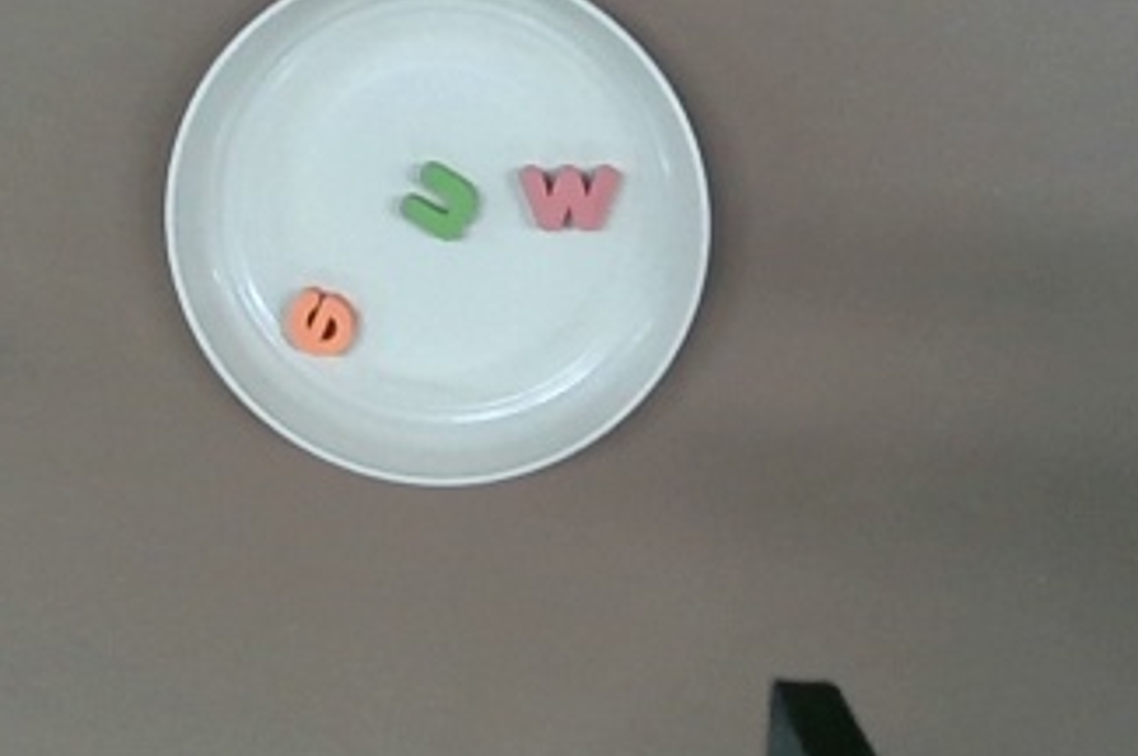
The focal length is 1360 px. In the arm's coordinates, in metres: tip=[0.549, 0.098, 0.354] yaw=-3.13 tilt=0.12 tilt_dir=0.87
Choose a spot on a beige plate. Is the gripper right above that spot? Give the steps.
Beige plate: at (260, 106)
Going straight down, the gripper lands at: (505, 182)
Error right in the picture ≈ -0.091 m
Error up in the picture ≈ 0.029 m
Picture right, in the arm's axes = (cos(yaw), sin(yaw)) = (cos(-3.13), sin(-3.13)) = (-1.000, -0.012)
Picture up, in the arm's axes = (-sin(yaw), cos(yaw)) = (0.012, -1.000)
Move = error right × picture right + error up × picture up = -0.091 × (-1.000, -0.012) + 0.029 × (0.012, -1.000) = (0.091, -0.028) m
New position = tip + move = (0.549, 0.098) + (0.091, -0.028) = (0.640, 0.070) m
Distance to move = √(0.091² + (-0.028)²) = 0.095 m
Lined up (within 0.02 m)? 0.095 ≥ 0.02, so no
